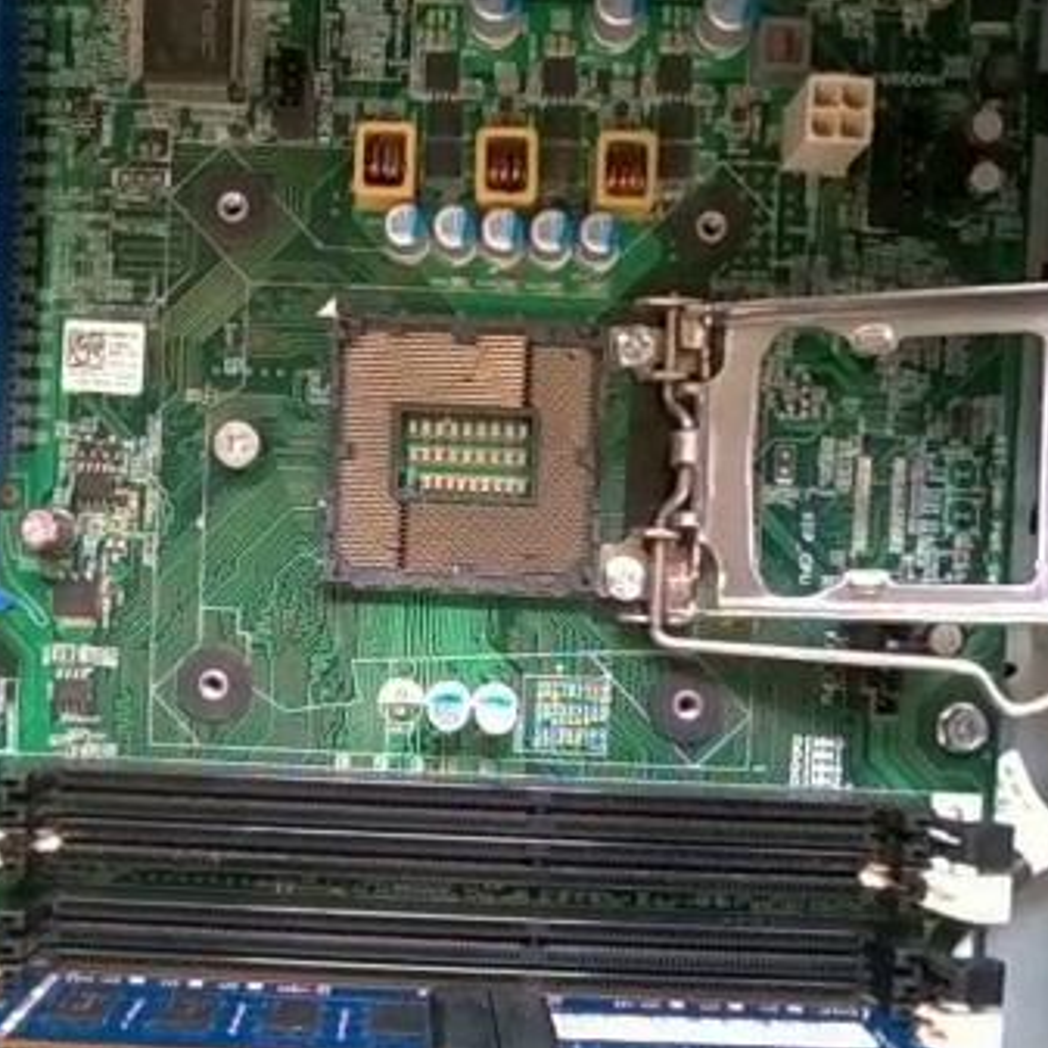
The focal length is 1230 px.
(1) Could a parallel gripper set to 0.083 m close around the processor socket?
Solution: yes
(2) camera to the processor socket distance pls
[m] A rough figure will do. Just the number.
Solution: 0.19
(3) Compute the depth of the ram in camera coordinates. [m] A rough figure will do. Just the number.
Solution: 0.18
